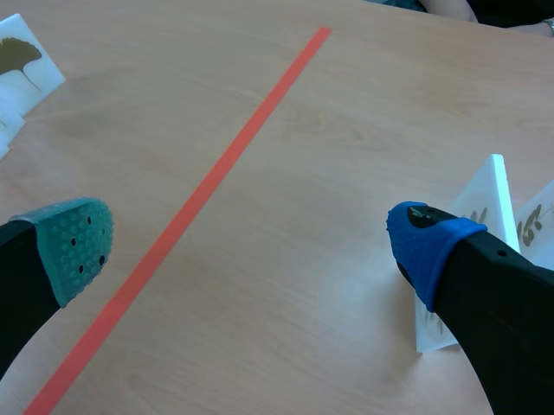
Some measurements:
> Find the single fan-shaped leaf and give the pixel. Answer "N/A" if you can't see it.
[22, 54]
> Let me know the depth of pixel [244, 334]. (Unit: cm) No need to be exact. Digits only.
30
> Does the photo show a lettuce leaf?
no
